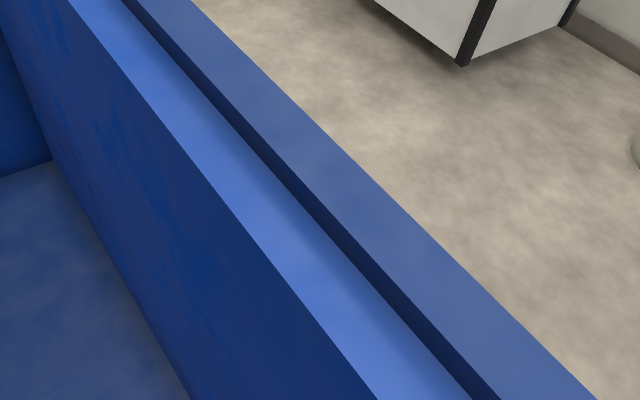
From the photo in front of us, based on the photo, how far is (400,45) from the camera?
251.0 centimetres

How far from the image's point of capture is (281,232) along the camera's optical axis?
0.14m

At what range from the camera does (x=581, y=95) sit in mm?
2452

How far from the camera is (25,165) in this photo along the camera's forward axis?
624 mm

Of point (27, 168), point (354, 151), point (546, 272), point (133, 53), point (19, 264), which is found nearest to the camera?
point (133, 53)

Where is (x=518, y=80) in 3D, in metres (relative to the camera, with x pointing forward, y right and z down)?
(2.457, 1.032, -0.621)

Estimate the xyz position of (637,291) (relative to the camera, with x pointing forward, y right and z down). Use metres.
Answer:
(1.679, 1.128, 0.325)

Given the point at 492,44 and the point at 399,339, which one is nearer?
the point at 399,339

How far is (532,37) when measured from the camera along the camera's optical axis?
278.0 cm

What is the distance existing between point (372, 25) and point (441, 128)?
33.34 inches

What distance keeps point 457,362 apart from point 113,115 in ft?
0.62

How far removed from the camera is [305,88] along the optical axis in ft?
7.06

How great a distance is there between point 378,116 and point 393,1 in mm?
691

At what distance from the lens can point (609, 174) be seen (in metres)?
2.07

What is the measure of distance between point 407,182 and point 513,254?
469mm

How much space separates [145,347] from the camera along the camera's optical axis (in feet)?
1.65

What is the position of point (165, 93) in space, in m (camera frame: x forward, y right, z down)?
(0.176, -0.058, -0.040)

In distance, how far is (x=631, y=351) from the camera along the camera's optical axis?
1519 millimetres

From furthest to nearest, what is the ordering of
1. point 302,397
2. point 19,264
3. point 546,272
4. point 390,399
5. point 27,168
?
point 546,272 > point 27,168 > point 19,264 > point 302,397 > point 390,399

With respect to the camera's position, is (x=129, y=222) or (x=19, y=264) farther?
(x=19, y=264)

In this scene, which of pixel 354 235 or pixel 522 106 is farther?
pixel 522 106

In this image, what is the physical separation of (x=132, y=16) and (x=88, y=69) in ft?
0.14

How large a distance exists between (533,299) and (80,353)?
1.48 m
